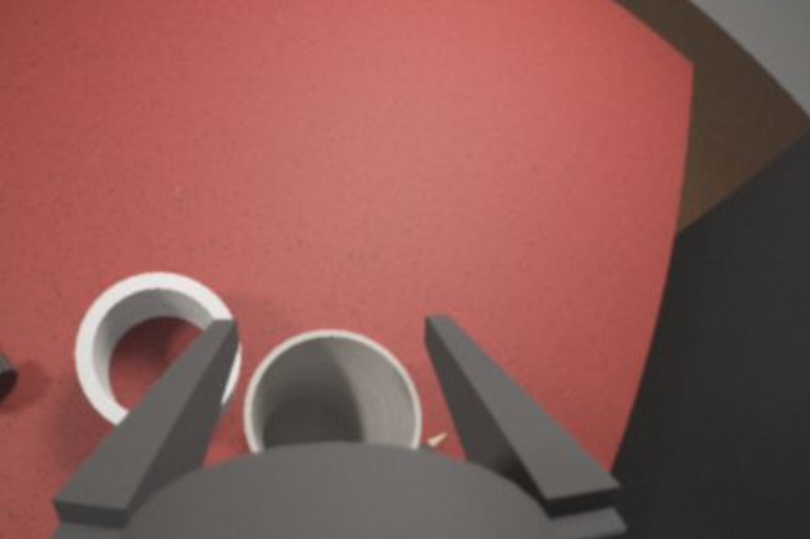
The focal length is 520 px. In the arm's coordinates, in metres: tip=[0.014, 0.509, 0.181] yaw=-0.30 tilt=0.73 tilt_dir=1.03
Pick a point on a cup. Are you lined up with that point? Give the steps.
Cup: pixel (330, 395)
Where the gripper would land if lowered vertically: (276, 414)
Gap right in the image ~ 0.032 m
Gap up in the image ~ 0.010 m
Image right, in the arm's axes = (cos(yaw), sin(yaw)) = (cos(-0.30), sin(-0.30)) = (0.955, -0.296)
Image up, in the arm's axes = (-sin(yaw), cos(yaw)) = (0.296, 0.955)
Move = gap right * image right + gap up * image up = 0.032 * (0.955, -0.296) + 0.010 * (0.296, 0.955) = (0.034, 0.000) m
New position = tip + move = (0.014, 0.509) + (0.034, 0.000) = (0.048, 0.509) m
Length of the move = sqrt(0.034**2 + 0.000**2) = 0.034 m
Lined up (within 0.02 m)? 0.034 >= 0.02, so no
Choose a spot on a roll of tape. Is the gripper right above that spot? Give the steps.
Roll of tape: pixel (132, 311)
Where the gripper would land if lowered vertically: (276, 414)
Gap right in the image ~ -0.095 m
Gap up in the image ~ 0.056 m
Image right, in the arm's axes = (cos(yaw), sin(yaw)) = (cos(-0.30), sin(-0.30)) = (0.955, -0.296)
Image up, in the arm's axes = (-sin(yaw), cos(yaw)) = (0.296, 0.955)
Move = gap right * image right + gap up * image up = -0.095 * (0.955, -0.296) + 0.056 * (0.296, 0.955) = (-0.074, 0.082) m
New position = tip + move = (0.014, 0.509) + (-0.074, 0.082) = (-0.060, 0.591) m
Length of the move = sqrt((-0.074)**2 + 0.082**2) = 0.110 m
Lined up (within 0.02 m)? 0.110 >= 0.02, so no
